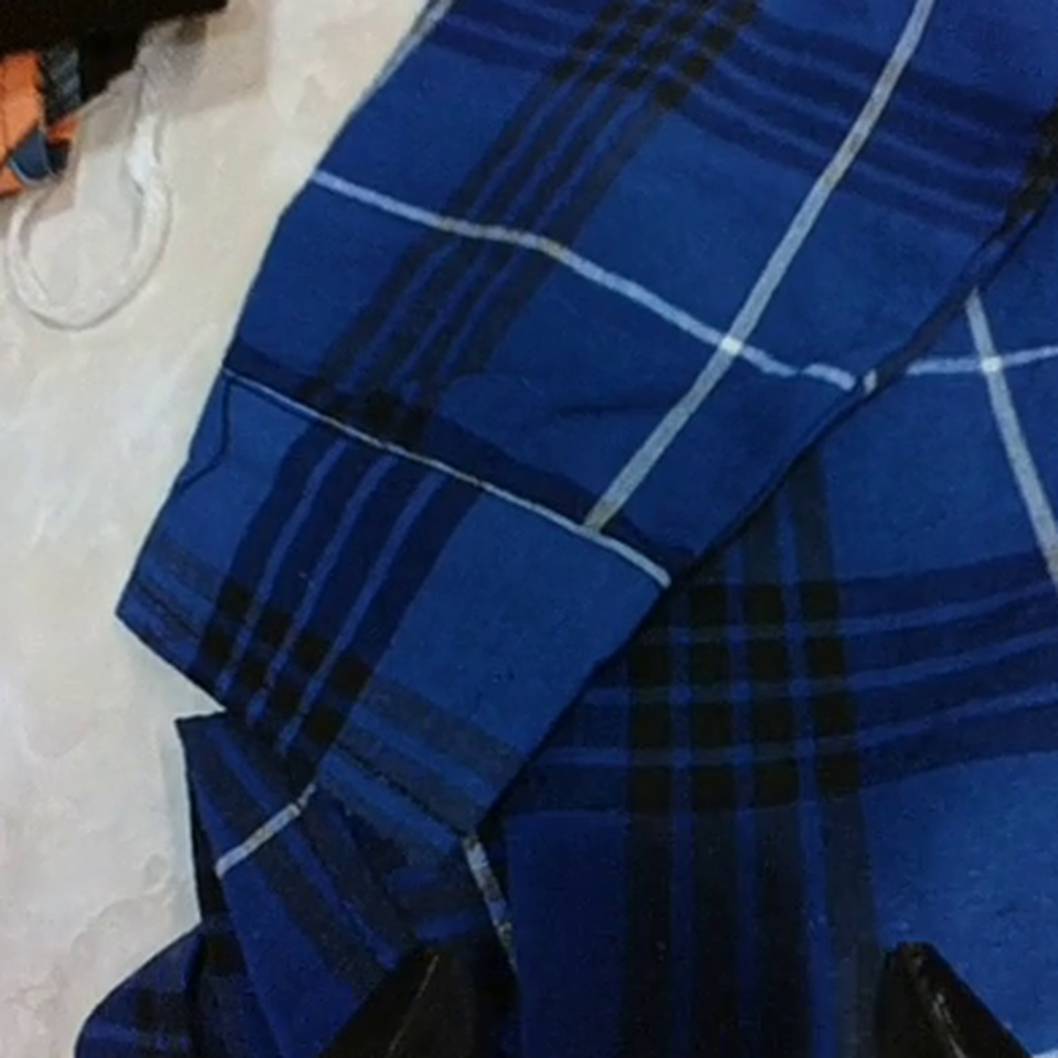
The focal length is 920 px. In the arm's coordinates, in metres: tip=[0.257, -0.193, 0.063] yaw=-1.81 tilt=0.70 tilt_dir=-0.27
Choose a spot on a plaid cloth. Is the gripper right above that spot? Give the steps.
Plaid cloth: pixel (799, 501)
Where the gripper would land: (667, 950)
Error right in the image ≈ 0.023 m
Error up in the image ≈ 0.070 m
Image right, in the arm's axes = (cos(yaw), sin(yaw)) = (cos(-1.81), sin(-1.81)) = (-0.237, -0.972)
Image up, in the arm's axes = (-sin(yaw), cos(yaw)) = (0.972, -0.237)
Move = error right × image right + error up × image up = 0.023 × (-0.237, -0.972) + 0.070 × (0.972, -0.237) = (0.063, -0.039) m
Target = tip + move = (0.257, -0.193) + (0.063, -0.039) = (0.320, -0.232) m
Distance to move = √(0.063² + (-0.039)²) = 0.074 m
Lined up (within 0.02 m)? 0.074 ≥ 0.02, so no
